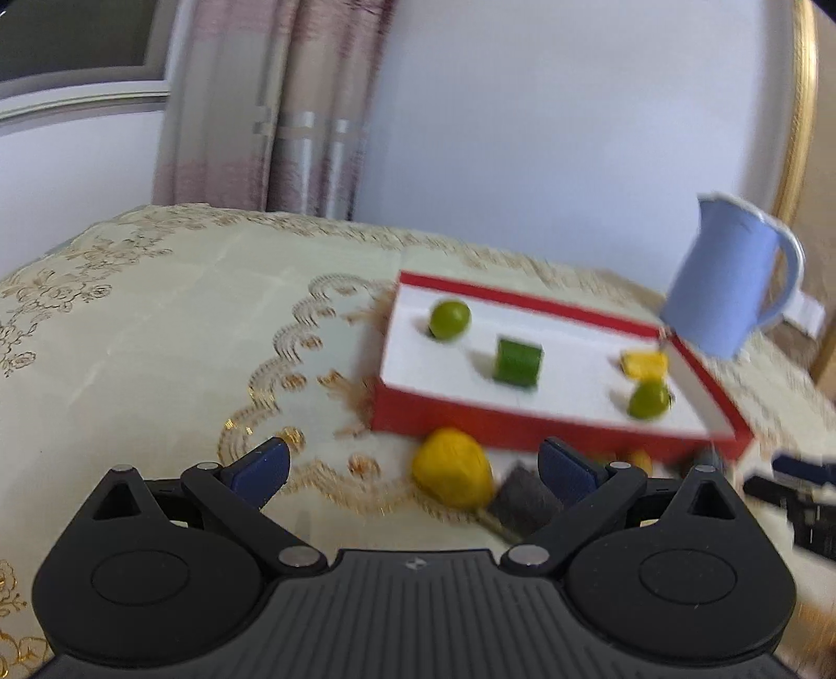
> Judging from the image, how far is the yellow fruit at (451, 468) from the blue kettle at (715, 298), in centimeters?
50.3 centimeters
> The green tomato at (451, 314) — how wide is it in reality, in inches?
1.3 inches
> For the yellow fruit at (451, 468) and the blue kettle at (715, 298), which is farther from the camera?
the blue kettle
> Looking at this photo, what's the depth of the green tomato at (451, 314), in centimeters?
31.3 centimeters
